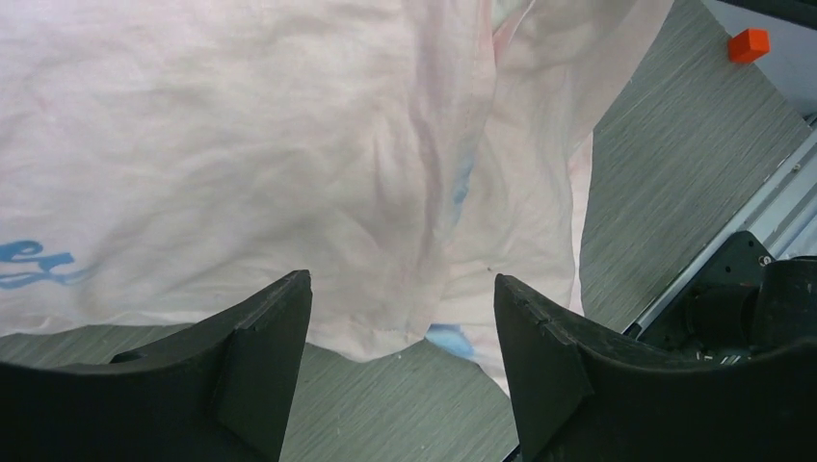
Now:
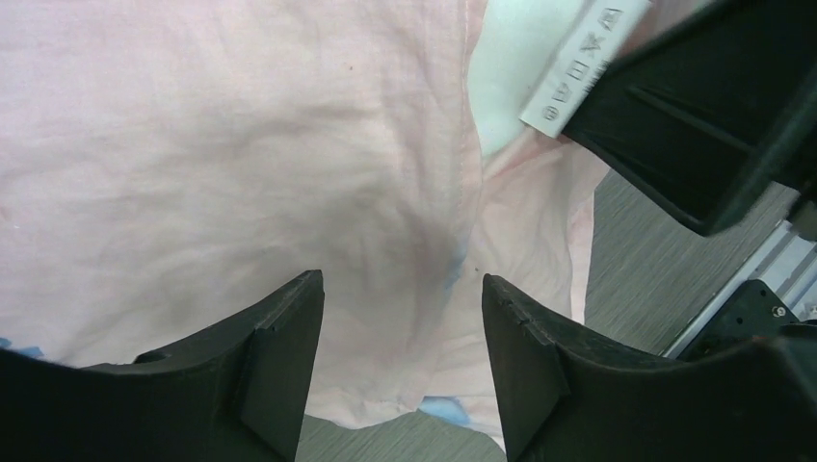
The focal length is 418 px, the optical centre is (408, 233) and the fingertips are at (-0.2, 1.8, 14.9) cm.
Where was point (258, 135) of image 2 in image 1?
[285, 32]
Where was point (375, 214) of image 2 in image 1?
[390, 118]
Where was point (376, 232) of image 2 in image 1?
[389, 136]
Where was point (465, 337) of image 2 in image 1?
[473, 262]
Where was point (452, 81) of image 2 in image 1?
out of view
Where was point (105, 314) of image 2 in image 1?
[136, 216]
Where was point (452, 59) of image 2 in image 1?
out of view
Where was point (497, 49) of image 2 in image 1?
out of view
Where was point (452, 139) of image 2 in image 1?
[464, 42]
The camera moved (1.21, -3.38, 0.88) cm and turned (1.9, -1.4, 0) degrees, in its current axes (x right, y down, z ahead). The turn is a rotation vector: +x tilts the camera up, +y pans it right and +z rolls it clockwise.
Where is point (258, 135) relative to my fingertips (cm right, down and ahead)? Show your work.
In image 1: (285, 32)
Lens distortion: small
Corrected for the turn = (285, 32) rotated by (-1.9, 1.4, 0) degrees = (298, 50)
Shift in y = 50 - 135 = -85 px
Pixels from centre = 50 - 233 = -183 px
Depth = (focal length * move down - pixels from centre * move ahead) / shift = (418 * (-3.38) - (-183) * 0.88) / (-85) = (-1412.84 - (-161.04)) / (-85) = -1251.8 / (-85) = 14.7 cm
Right of the camera = (x - centre x) * depth / focal length = (258 - 408) * 14.7 / 418 = -5.3 cm
Down from the camera = (y - centre y) * depth / focal length = (135 - 233) * 14.7 / 418 = -3.4 cm
Offset = (right, down, depth) - fingertips = (-5.3, -3.4, 14.7) - (-0.2, 1.8, 14.9) = (-5.1, -5.2, -0.2) cm
Would closing now pinch that exact spot? no
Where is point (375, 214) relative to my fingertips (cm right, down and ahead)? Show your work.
In image 1: (390, 118)
Lens distortion: small
Corrected for the turn = (390, 118) rotated by (-1.9, 1.4, 0) degrees = (400, 133)
Shift in y = 133 - 214 = -81 px
Pixels from centre = 133 - 233 = -100 px
Depth = (focal length * move down - pixels from centre * move ahead) / shift = (418 * (-3.38) - (-100) * 0.88) / (-81) = (-1412.84 - (-88)) / (-81) = -1324.84 / (-81) = 16.4 cm
Right of the camera = (x - centre x) * depth / focal length = (375 - 408) * 16.4 / 418 = -1.3 cm
Down from the camera = (y - centre y) * depth / focal length = (214 - 233) * 16.4 / 418 = -0.7 cm
Offset = (right, down, depth) - fingertips = (-1.3, -0.7, 16.4) - (-0.2, 1.8, 14.9) = (-1.1, -2.5, 1.5) cm
Would closing now pinch that exact spot? no
